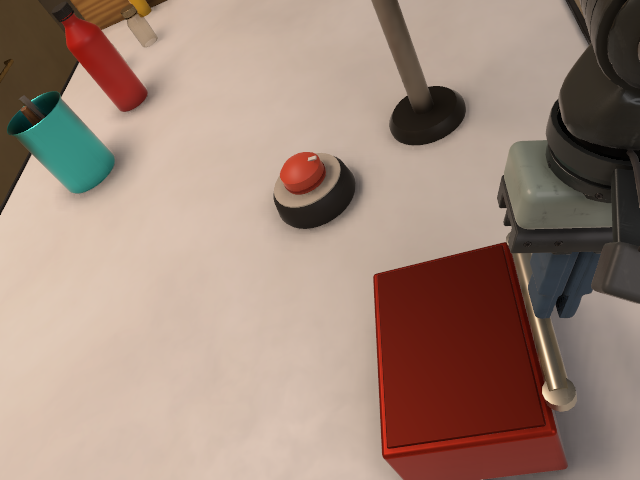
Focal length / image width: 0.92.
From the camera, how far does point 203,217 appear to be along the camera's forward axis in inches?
34.11

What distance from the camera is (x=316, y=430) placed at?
0.575m

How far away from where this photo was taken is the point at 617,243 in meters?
0.261

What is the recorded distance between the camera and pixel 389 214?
2.350 feet

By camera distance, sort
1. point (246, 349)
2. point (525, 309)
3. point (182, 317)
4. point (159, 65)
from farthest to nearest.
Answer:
point (159, 65)
point (182, 317)
point (246, 349)
point (525, 309)

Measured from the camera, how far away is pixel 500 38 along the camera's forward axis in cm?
84.3

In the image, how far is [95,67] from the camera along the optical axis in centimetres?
111.3

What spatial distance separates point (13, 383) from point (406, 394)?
595mm

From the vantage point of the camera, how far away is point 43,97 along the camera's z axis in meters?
1.027

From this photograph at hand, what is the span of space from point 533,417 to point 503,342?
65 mm

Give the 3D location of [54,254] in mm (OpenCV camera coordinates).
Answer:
(-435, 24, 970)

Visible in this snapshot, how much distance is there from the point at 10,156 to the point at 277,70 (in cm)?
155.6

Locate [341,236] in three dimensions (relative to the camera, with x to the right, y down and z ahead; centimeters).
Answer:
(2.6, -0.4, 72.6)

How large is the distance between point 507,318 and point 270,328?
0.960 feet

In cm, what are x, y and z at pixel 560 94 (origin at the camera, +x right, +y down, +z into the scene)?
(12.7, -7.7, 31.3)

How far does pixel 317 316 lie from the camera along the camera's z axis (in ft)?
2.176

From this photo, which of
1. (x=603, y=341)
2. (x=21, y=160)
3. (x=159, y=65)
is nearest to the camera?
(x=603, y=341)

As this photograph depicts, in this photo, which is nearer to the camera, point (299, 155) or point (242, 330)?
point (242, 330)

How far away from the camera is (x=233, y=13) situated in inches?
50.57

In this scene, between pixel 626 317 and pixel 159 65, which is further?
pixel 159 65

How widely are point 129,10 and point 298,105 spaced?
0.597m

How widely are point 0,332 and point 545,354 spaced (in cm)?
79.9
